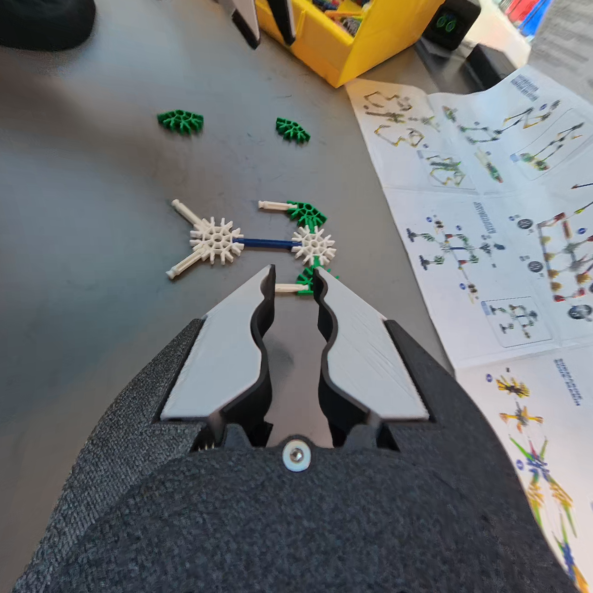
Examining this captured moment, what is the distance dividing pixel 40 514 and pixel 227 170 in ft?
0.784

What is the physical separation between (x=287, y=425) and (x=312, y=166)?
22.9cm

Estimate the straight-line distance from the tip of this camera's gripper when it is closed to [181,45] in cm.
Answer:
29.4

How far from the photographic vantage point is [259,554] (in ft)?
0.130

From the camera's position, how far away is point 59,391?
13.1cm

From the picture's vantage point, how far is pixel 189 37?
26.6cm

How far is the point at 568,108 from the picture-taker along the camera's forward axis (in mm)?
288

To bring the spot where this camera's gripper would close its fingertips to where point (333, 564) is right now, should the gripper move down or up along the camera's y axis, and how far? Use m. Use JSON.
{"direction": "down", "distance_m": 0.056}

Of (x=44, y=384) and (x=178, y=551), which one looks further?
(x=44, y=384)

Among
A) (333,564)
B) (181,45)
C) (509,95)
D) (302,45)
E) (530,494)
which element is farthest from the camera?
(509,95)

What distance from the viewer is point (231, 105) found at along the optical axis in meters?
0.246

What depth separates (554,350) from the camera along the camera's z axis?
0.239 m

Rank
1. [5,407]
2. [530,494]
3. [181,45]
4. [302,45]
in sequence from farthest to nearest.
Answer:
1. [302,45]
2. [181,45]
3. [530,494]
4. [5,407]

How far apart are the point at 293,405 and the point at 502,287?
0.245 m

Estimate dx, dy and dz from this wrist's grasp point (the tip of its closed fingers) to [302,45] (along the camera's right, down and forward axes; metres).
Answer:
(0.007, -0.273, 0.132)

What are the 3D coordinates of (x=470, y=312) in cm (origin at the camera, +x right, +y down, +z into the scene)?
(16.2, 1.4, 23.1)

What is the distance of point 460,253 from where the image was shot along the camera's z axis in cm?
25.7

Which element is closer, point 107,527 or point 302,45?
point 107,527

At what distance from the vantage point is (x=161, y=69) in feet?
0.781

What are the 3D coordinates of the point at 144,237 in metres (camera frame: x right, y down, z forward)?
(-0.106, -0.042, 0.174)

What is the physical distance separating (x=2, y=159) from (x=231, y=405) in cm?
23.9

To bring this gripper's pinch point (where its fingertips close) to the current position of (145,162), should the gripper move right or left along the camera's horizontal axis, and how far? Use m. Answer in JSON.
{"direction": "left", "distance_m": 0.119}

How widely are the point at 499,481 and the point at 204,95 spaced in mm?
327

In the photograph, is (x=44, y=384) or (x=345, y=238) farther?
(x=345, y=238)

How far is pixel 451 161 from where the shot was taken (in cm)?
31.3

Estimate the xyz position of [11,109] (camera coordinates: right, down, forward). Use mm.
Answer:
(-208, -136, 181)

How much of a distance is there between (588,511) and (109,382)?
0.344m
